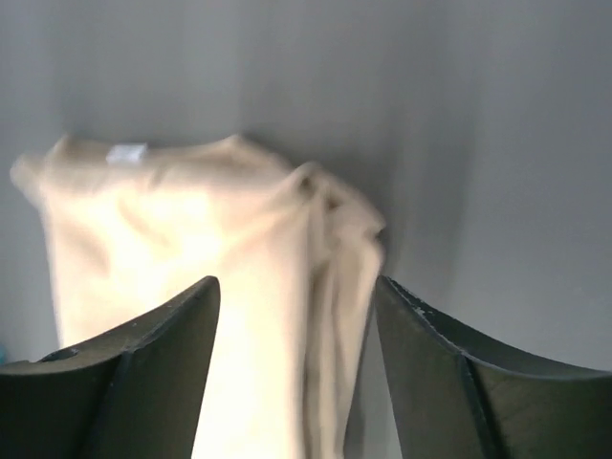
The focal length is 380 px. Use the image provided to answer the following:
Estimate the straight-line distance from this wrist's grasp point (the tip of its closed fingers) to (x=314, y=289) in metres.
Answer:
0.045

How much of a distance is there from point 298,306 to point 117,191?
4.96 inches

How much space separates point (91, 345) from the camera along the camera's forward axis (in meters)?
0.080

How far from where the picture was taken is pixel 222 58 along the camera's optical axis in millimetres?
216

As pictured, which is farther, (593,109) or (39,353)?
(39,353)

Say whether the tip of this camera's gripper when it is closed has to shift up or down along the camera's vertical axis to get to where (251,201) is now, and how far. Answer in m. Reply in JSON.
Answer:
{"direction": "up", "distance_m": 0.035}

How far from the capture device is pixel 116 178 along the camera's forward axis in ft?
0.720

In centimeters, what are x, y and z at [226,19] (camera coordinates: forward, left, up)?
(21.0, 4.5, 12.1)

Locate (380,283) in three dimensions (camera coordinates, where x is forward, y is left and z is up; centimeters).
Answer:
(14.2, -2.8, -1.9)

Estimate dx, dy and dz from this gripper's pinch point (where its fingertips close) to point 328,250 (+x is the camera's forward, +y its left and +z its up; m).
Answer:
(0.041, -0.015, 0.011)

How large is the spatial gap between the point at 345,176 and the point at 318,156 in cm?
1.8

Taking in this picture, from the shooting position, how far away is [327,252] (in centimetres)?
19.0

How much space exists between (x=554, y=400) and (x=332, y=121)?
169mm

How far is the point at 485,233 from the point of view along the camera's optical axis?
17.4 centimetres

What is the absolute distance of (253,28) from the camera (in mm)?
204

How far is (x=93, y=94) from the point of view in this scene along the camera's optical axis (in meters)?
0.264

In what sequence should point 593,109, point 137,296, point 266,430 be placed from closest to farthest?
point 593,109, point 266,430, point 137,296

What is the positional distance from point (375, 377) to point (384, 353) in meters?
0.086

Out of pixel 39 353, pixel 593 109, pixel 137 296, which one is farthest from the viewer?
pixel 39 353

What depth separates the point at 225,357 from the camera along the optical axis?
0.214 metres

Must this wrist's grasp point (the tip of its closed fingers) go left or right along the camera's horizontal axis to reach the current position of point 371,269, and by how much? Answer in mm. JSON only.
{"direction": "right", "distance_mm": 37}

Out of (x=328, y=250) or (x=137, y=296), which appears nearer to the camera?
(x=328, y=250)

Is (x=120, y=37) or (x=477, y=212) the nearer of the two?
(x=477, y=212)

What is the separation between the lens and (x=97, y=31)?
253 millimetres

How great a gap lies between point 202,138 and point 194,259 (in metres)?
0.076

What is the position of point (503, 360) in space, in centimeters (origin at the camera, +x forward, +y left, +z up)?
(7.2, -3.8, -2.5)
